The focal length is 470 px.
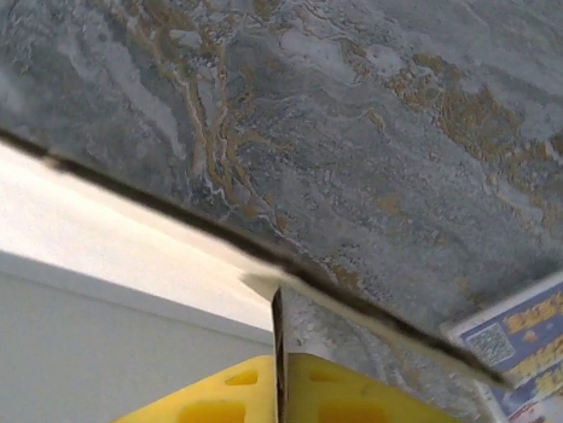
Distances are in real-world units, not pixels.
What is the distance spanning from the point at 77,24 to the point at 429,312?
0.706 feet

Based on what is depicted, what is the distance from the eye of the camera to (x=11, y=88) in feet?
0.758

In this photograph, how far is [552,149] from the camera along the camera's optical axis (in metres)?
0.204

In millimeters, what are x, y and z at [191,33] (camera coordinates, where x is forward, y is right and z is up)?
(223, -43, 85)

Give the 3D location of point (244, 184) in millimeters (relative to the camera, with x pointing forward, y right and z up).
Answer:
(217, -17, 13)

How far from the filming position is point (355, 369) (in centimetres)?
21.0

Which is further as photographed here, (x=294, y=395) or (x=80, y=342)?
(x=80, y=342)

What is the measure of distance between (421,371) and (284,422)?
0.158 meters

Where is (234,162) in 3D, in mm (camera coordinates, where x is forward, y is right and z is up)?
(218, -22, 23)

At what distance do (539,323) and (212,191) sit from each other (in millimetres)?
147

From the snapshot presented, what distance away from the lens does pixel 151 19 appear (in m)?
0.225

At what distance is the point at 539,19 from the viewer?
207mm

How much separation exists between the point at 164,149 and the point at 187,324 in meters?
0.082

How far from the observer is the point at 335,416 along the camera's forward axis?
0.239 feet

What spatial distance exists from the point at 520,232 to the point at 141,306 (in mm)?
172

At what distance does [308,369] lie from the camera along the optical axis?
0.274ft

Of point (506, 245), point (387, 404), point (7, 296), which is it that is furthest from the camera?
point (7, 296)

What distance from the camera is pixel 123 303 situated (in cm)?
22.0

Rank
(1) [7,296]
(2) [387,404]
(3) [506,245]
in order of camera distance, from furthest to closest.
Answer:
(1) [7,296] > (3) [506,245] > (2) [387,404]

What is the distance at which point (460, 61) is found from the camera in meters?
0.210

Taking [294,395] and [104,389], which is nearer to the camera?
[294,395]

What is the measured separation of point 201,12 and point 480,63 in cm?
13.1
